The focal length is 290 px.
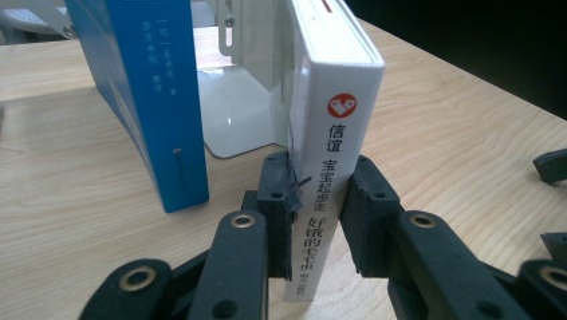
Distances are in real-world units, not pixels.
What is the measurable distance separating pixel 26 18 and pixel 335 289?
1.949m

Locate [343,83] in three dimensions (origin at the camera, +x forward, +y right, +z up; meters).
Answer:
(0.064, 0.013, 0.017)

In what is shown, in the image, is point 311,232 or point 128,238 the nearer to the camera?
point 311,232

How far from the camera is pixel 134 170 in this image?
7.79 inches

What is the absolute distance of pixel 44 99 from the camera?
0.797 ft

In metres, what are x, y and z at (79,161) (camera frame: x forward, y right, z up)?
(0.199, -0.140, -0.001)

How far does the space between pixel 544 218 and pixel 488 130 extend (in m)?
0.108

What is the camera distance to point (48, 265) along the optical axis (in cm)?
14.6

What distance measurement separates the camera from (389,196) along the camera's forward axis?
0.073m

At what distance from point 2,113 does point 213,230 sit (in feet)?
0.653

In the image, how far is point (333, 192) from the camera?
8.7 cm

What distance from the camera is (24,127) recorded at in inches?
8.50

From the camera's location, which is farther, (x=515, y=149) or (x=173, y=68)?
(x=515, y=149)

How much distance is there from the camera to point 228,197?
0.626 ft

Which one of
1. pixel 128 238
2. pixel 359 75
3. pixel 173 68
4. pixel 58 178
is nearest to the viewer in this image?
pixel 359 75

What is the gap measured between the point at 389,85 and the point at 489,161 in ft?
0.441

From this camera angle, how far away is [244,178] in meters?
0.205

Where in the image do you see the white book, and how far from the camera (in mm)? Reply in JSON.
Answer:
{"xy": [327, 153], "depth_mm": 77}
